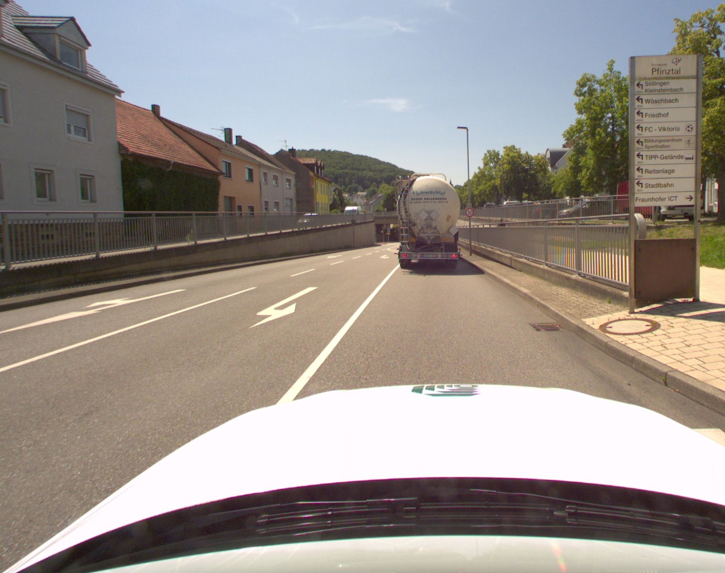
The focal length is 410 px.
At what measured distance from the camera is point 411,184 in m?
15.2

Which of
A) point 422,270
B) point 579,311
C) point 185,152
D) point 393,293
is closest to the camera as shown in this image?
point 579,311

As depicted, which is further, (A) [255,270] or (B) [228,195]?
(B) [228,195]

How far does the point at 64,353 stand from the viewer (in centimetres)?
616

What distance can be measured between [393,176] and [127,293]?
28.4ft

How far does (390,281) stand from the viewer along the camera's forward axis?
12957 mm

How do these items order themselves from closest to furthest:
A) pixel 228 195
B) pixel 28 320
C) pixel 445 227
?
pixel 28 320 → pixel 445 227 → pixel 228 195

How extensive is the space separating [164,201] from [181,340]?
75.2 feet

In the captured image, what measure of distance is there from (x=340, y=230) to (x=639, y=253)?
41.0 m

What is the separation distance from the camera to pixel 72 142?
798 inches

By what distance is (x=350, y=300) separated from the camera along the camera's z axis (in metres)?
9.40

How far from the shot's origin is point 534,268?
1131 centimetres

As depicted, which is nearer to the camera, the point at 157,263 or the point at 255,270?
the point at 157,263

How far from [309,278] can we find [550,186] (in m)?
61.1

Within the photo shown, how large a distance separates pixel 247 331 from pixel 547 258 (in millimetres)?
7865

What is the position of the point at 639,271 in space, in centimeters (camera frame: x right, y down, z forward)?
(407, -18, 539)

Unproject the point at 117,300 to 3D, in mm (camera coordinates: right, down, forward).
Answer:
(-5409, 226, 10657)

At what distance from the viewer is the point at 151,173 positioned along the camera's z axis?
2530 centimetres

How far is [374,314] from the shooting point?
768cm

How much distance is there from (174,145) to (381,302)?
28.3 m

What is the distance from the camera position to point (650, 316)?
16.8 feet

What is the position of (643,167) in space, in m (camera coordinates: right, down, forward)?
(4.09, -1.67, 5.14)

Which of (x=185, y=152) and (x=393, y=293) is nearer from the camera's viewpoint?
(x=393, y=293)
